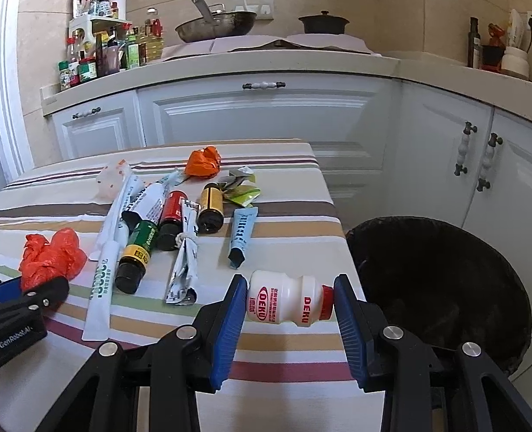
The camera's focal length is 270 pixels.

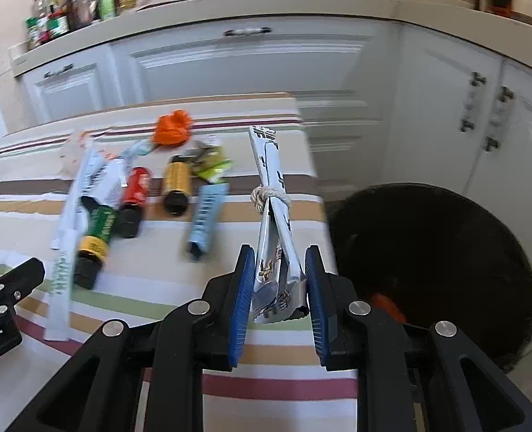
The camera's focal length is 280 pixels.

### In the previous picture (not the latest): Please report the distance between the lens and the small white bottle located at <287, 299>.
I'd say 11.2 cm.

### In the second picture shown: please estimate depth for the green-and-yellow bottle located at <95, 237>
Depth: 18.3 cm.

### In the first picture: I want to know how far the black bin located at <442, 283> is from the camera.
The camera is 34.7 cm from the black bin located at <442, 283>.

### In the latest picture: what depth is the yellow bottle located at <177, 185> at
Roughly 22.2 cm from the viewpoint.

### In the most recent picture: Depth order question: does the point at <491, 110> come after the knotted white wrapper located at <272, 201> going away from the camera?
yes

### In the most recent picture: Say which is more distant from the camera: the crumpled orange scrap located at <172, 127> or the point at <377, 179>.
It would be the point at <377, 179>.

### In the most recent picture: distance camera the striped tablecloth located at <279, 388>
I'd estimate 12.4 cm.

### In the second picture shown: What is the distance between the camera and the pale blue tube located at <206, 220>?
The pale blue tube located at <206, 220> sits about 19.9 cm away.

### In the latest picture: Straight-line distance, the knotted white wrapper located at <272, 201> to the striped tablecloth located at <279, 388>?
It's about 9.6 cm.

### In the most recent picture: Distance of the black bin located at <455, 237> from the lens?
About 33.1 cm from the camera.

